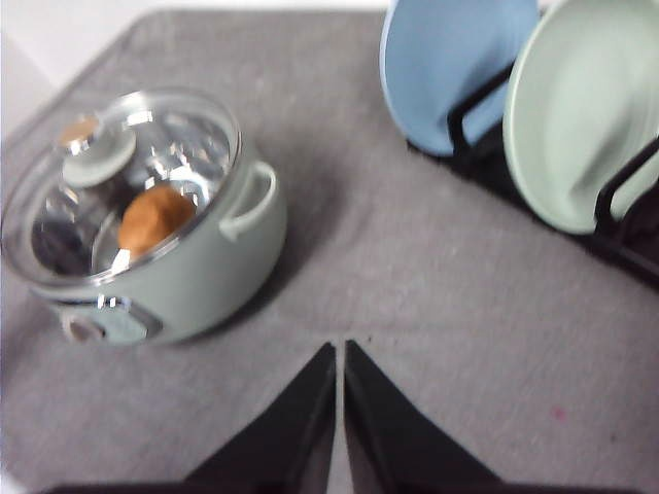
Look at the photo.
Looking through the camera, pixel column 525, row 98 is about 35.7 centimeters away.
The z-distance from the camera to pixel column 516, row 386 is 37.0 centimeters.
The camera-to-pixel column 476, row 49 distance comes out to 48.7 centimeters.
